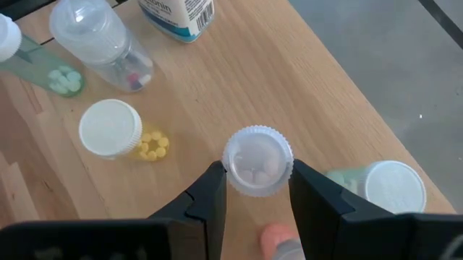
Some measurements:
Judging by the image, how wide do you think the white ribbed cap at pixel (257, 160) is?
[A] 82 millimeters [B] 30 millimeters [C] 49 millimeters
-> B
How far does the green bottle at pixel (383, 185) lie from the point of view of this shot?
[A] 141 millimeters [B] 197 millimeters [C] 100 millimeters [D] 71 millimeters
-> C
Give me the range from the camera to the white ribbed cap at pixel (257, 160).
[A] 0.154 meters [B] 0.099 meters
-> B
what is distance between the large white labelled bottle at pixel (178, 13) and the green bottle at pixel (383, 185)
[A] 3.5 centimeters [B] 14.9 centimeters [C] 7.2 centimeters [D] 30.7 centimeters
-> B
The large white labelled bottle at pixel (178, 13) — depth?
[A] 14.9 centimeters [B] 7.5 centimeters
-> A
